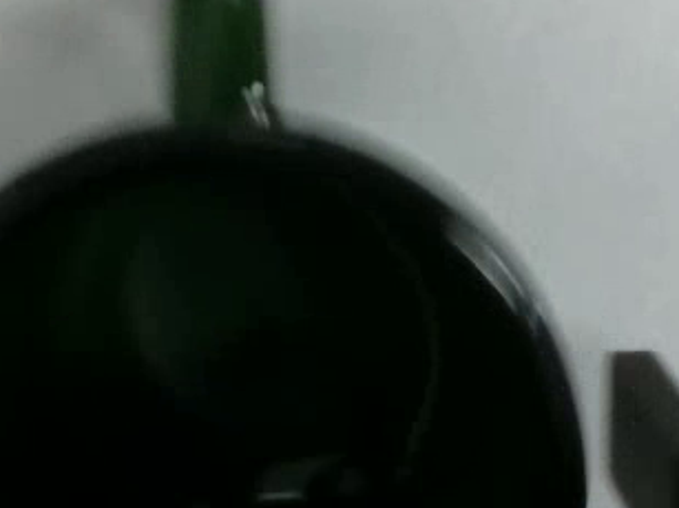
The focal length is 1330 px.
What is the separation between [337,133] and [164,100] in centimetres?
3.2

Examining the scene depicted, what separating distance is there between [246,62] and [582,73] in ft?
0.203

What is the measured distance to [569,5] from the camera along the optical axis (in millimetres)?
242

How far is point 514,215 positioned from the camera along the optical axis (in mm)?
247

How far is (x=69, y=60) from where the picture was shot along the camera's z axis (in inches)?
9.40

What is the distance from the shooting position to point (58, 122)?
0.788 feet

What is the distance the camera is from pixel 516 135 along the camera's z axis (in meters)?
0.245

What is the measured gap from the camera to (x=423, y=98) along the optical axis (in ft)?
0.797

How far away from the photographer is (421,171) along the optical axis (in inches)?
9.63

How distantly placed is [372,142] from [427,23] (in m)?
0.023

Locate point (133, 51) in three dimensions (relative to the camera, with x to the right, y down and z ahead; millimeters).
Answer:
(-37, -36, 239)

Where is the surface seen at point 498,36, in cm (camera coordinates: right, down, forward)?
(2.8, -3.9, 24.2)

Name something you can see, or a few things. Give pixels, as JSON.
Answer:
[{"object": "mug", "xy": [215, 414]}]

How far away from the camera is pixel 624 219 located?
248mm
